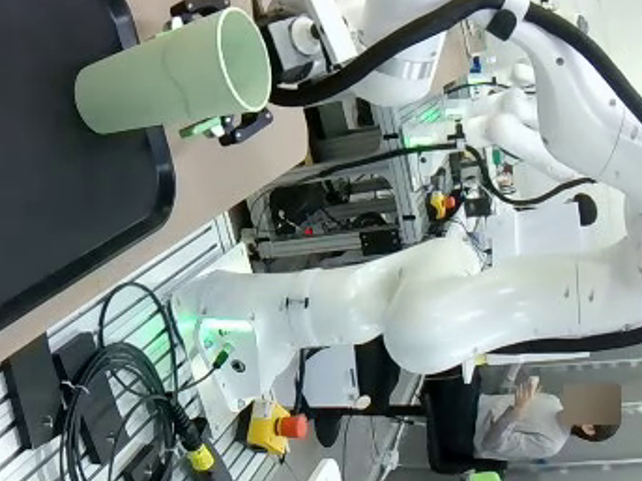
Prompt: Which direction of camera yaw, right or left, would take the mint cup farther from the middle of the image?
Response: right

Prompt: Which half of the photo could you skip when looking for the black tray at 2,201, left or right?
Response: right

